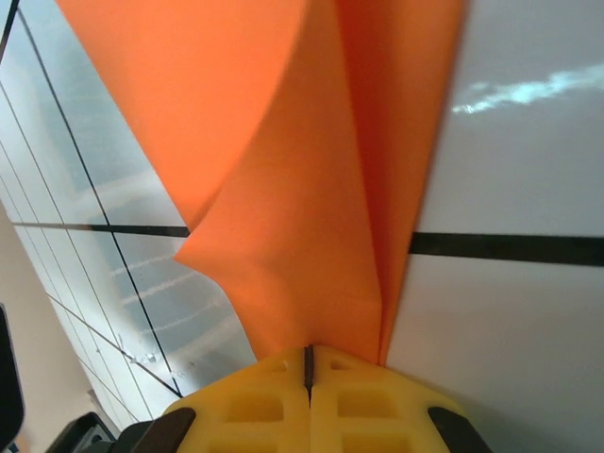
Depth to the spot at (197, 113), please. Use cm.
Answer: ~8.9 cm.
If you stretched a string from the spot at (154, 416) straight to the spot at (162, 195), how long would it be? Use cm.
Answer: ~23.9 cm.
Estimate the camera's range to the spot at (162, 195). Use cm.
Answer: ~12.3 cm.
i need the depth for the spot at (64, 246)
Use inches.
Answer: ~11.1 in.
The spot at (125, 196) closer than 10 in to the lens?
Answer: Yes.
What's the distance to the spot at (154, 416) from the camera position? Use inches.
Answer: ~11.4 in.
